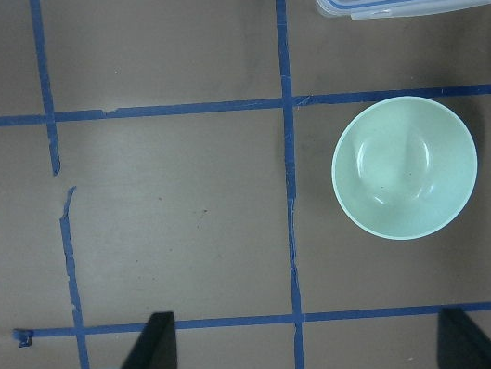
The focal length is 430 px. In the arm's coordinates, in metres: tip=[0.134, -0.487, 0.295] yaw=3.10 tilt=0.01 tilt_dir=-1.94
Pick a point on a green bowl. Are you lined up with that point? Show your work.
Green bowl: at (405, 165)
Spot straight below the gripper: (283, 190)
Gap right in the picture ≈ 0.127 m
Gap up in the picture ≈ 0.023 m
Picture right, in the arm's axes = (cos(yaw), sin(yaw)) = (cos(3.10), sin(3.10)) = (-0.999, 0.042)
Picture up, in the arm's axes = (-sin(yaw), cos(yaw)) = (-0.042, -0.999)
Move = gap right × picture right + gap up × picture up = 0.127 × (-0.999, 0.042) + 0.023 × (-0.042, -0.999) = (-0.128, -0.018) m
Target = tip + move = (0.134, -0.487) + (-0.128, -0.018) = (0.006, -0.505) m
Distance to move = √((-0.128)² + (-0.018)²) = 0.129 m
Lined up (within 0.02 m)? 0.129 ≥ 0.02, so no
